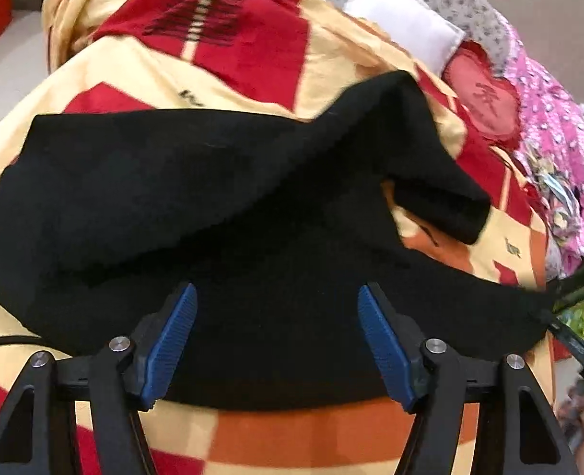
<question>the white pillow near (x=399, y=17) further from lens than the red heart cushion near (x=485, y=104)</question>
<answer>no</answer>
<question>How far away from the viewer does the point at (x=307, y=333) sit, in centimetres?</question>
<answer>Estimated at 16.9 centimetres.</answer>
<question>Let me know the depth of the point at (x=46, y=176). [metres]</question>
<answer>0.129 metres from the camera.</answer>
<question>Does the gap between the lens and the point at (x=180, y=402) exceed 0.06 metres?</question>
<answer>yes</answer>
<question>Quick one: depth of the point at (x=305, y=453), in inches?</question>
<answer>About 5.6 inches.</answer>
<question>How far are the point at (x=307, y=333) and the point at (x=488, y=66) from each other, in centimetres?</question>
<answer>About 119.3 centimetres.</answer>
